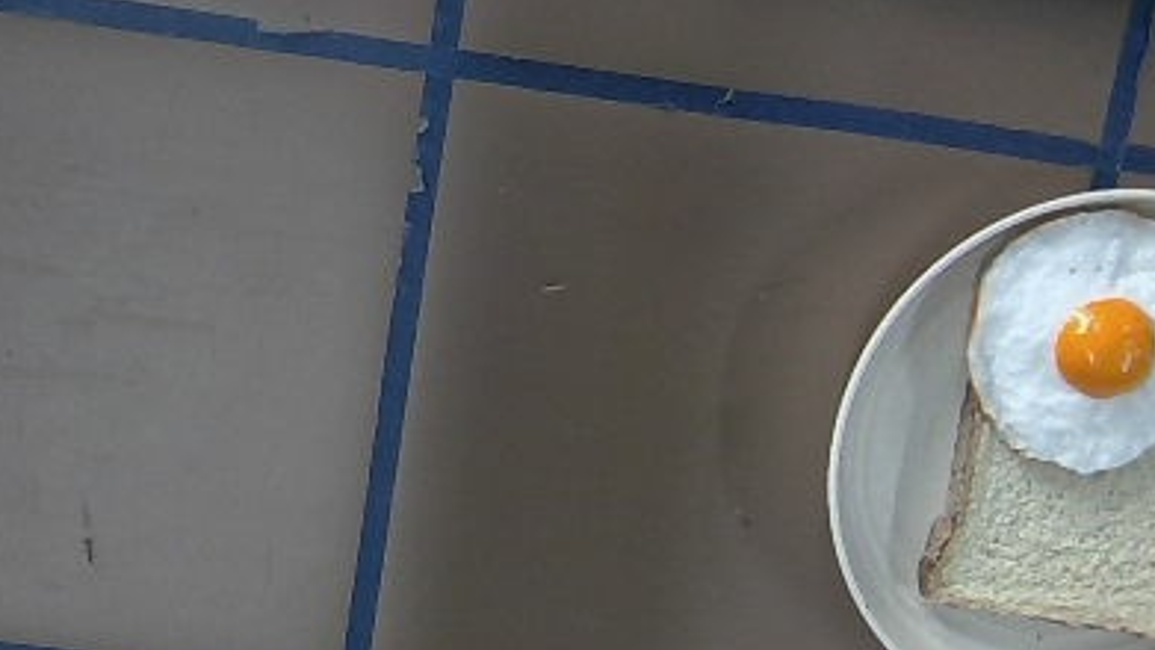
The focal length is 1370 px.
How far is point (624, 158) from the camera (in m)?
0.483
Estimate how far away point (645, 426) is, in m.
0.502
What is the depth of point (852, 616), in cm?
51.8
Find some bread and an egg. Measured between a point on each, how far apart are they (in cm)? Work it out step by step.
Bread: pixel (1118, 551), depth ≈ 49.6 cm
Egg: pixel (1097, 329), depth ≈ 46.5 cm
Difference in the image plane ≈ 8.4 cm
Depth difference = 49.6 - 46.5 = 3.1 cm
Total distance = sqrt(difference in the image plane^2 + depth difference^2) = sqrt(8.4^2 + 3.1^2) = 9.0 cm
